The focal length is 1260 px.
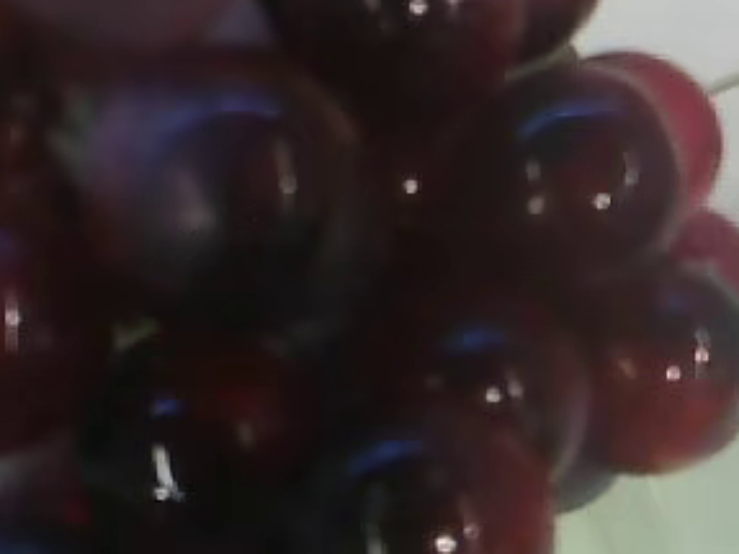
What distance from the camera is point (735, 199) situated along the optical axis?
1.384ft

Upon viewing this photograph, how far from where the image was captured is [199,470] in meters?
0.085

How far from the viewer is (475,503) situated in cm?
8.1

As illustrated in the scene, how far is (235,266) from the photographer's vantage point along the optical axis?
8.4cm

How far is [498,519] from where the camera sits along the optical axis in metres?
0.082

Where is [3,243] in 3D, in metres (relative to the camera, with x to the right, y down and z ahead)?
(-0.026, -0.002, 0.090)

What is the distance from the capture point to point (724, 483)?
38.2cm

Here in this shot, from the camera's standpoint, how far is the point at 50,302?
0.292 feet

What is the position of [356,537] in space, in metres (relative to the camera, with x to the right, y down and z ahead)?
(-0.001, 0.017, 0.081)

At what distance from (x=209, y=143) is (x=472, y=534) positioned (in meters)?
0.031

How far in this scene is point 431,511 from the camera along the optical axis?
8.0 cm

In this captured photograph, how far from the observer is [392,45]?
0.093 metres

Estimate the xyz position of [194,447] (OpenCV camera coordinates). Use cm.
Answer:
(-1.2, 1.2, 8.5)
